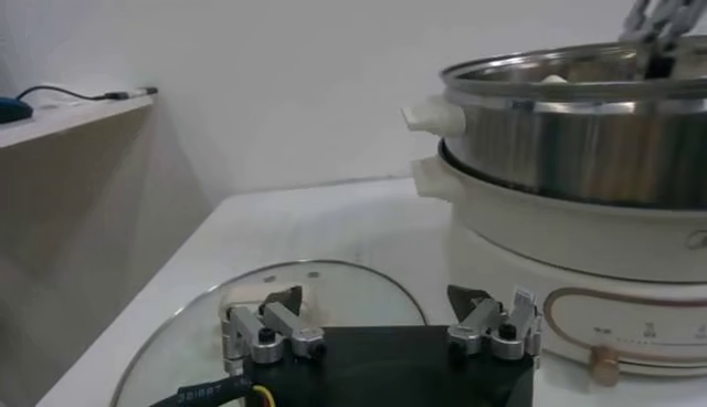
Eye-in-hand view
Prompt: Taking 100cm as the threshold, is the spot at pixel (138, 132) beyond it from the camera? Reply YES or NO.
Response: NO

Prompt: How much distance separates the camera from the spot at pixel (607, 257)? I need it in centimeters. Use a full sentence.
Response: In camera coordinates, the spot at pixel (607, 257) has a depth of 24.1cm.

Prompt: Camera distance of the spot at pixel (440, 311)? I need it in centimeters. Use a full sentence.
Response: Relative to the camera, the spot at pixel (440, 311) sits at a depth of 36.8cm.

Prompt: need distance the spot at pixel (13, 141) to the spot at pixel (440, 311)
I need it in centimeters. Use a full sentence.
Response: A string stretched from the spot at pixel (13, 141) to the spot at pixel (440, 311) would measure 50.4cm.

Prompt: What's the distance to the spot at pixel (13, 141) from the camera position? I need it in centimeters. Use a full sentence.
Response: The image puts the spot at pixel (13, 141) at a depth of 40.6cm.

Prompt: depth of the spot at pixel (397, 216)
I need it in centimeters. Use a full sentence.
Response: The camera sees the spot at pixel (397, 216) at a depth of 57.0cm.

